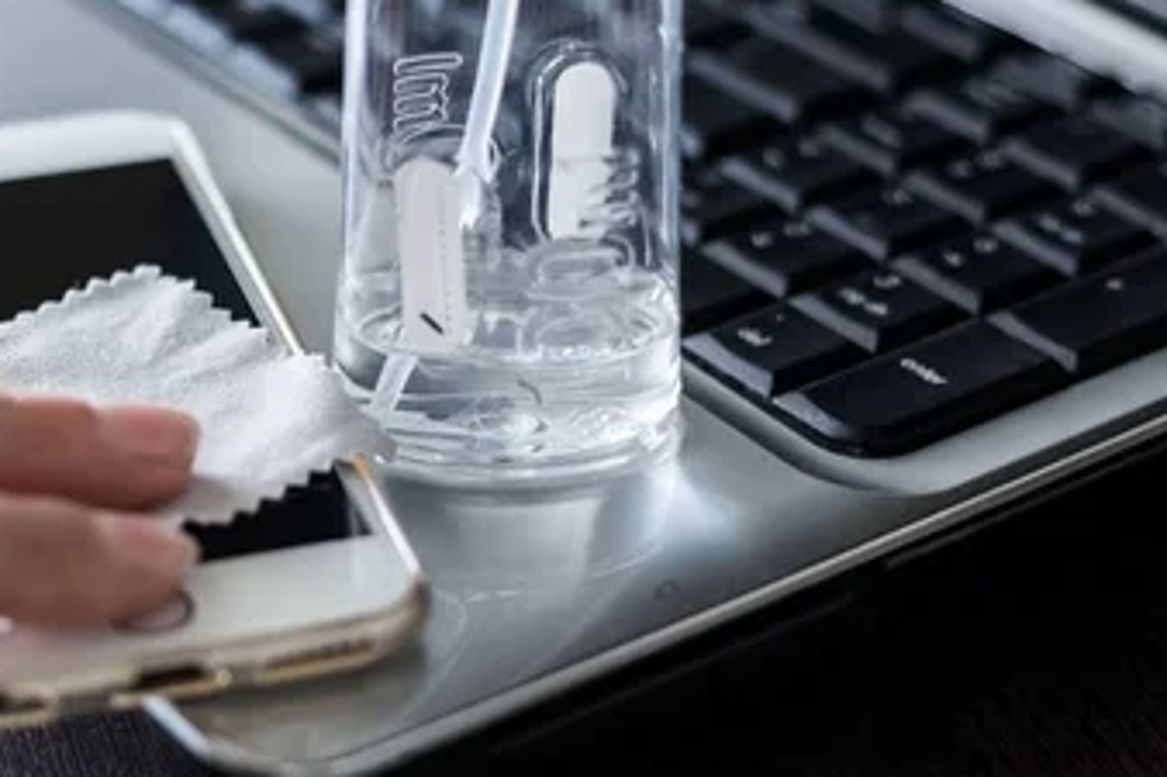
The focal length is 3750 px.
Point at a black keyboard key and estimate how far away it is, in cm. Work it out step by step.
Pixel: (923, 391)
Edge pixels: (799, 419), (1051, 364)
Apparent span = sqrt((1051 - 799)^2 + (419 - 364)^2) = 258 px
Physical span ≈ 3.2 cm
Distance = focal length * physical span / apparent span = 3750 * 3.2 / 258 = 46.5 cm
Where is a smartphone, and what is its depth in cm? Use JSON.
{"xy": [22, 260], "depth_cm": 50.4}
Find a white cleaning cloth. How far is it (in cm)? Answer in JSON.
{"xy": [191, 378], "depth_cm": 46.3}
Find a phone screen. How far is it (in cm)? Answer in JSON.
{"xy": [25, 271], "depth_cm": 50.1}
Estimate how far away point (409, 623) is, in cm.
42.7
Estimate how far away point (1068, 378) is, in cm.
47.4
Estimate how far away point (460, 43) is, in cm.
47.5
